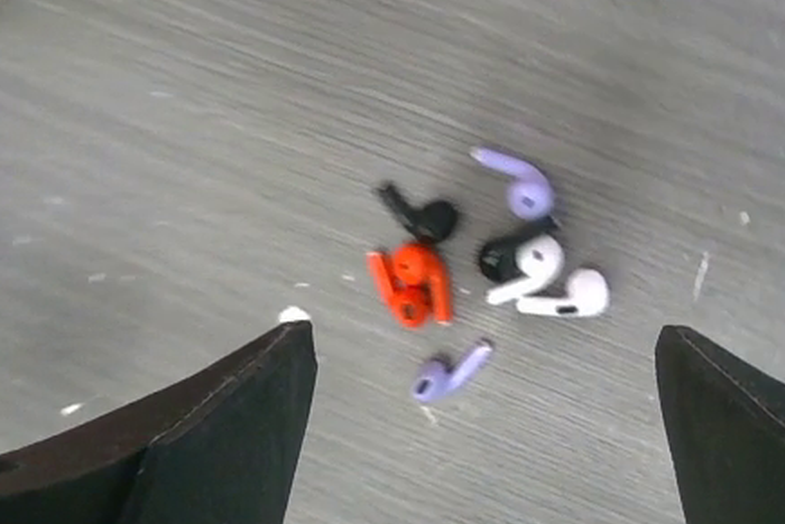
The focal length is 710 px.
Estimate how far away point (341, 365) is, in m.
0.273
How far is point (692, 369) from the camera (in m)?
0.124
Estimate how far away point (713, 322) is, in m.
0.254
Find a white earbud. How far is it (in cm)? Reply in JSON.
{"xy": [542, 255], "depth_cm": 24.7}
